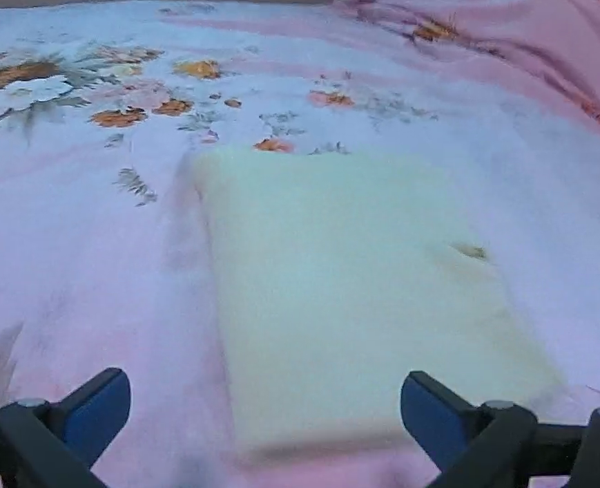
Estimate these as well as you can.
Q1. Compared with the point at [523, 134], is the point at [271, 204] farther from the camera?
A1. nope

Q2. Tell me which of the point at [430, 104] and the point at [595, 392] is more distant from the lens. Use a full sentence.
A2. Out of the point at [430, 104] and the point at [595, 392], the one further from the camera is the point at [430, 104].

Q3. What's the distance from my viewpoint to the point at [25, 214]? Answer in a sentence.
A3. The camera's distance to the point at [25, 214] comes out to 356 mm.

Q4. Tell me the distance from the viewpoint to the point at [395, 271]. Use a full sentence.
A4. From the lens, the point at [395, 271] is about 316 mm away.

